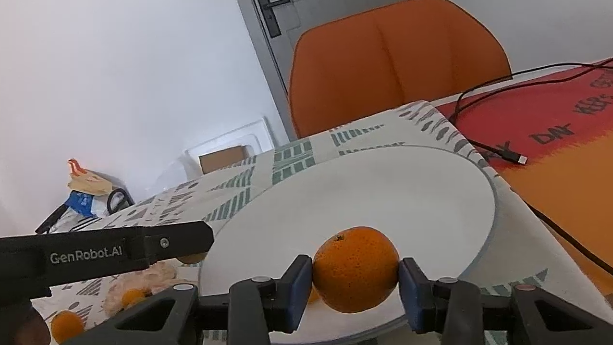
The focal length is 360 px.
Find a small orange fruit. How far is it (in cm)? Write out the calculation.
Pixel: (356, 264)
Edges: (318, 292), (394, 247)
Apparent span = sqrt((394 - 318)^2 + (292 - 247)^2) = 88 px
Actual span ≈ 3.3 cm
Distance from the camera = focal length * actual span / apparent span = 360 * 3.3 / 88 = 13.5 cm
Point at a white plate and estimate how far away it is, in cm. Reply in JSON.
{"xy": [431, 200], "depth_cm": 25.9}
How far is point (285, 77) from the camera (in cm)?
163.2
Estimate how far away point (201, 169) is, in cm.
171.0
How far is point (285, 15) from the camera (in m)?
1.515
